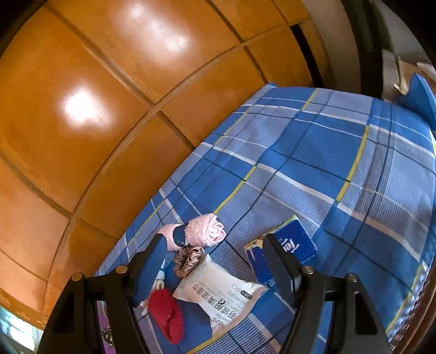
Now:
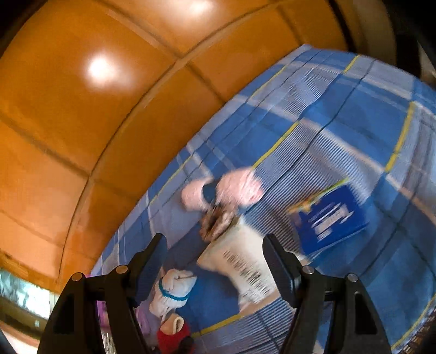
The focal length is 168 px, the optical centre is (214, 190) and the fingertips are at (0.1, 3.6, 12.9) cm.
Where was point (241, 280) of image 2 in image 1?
[209, 307]
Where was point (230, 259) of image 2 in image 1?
[199, 290]
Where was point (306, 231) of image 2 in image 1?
[260, 264]
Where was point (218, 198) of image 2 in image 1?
[187, 240]
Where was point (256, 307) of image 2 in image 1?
[225, 329]
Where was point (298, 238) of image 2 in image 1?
[253, 271]
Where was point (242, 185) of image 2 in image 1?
[206, 228]
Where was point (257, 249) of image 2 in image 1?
[221, 281]
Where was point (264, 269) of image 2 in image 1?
[227, 297]
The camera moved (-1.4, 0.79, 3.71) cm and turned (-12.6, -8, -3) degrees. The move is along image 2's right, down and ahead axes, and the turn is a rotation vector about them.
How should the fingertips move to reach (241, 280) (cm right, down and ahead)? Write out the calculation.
Match in image 1: (209, 307)
Lens distortion: too large to triangulate
Depth ≈ 14.4 cm
Right of the camera ≈ 2.6 cm
Down from the camera ≈ 8.7 cm
Offset = (right, down, depth) - fingertips = (2.6, 8.7, 14.4) - (0.1, 3.6, 12.9) = (2.5, 5.1, 1.5) cm
Would closing now pinch that exact spot? no
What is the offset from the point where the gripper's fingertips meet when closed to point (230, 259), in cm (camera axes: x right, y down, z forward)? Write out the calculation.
Match in image 1: (199, 290)
Lens distortion: too large to triangulate
Depth ≈ 16.2 cm
Right of the camera ≈ 1.7 cm
Down from the camera ≈ 7.1 cm
Offset = (right, down, depth) - fingertips = (1.7, 7.1, 16.2) - (0.1, 3.6, 12.9) = (1.6, 3.5, 3.3) cm
Would closing now pinch that exact spot? no
